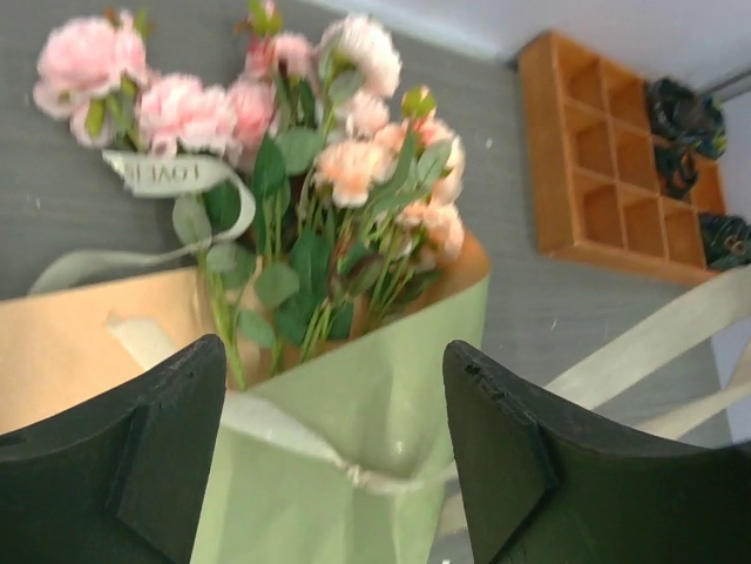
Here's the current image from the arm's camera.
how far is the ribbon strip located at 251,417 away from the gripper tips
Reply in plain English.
Distance from the fingertips to the ribbon strip located at 251,417: 7.7 inches.
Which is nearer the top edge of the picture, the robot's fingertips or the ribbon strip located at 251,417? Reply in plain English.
The robot's fingertips are closer to the top edge than the ribbon strip located at 251,417.
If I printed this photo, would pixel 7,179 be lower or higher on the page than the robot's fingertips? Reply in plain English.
Pixel 7,179 is higher in the photo.
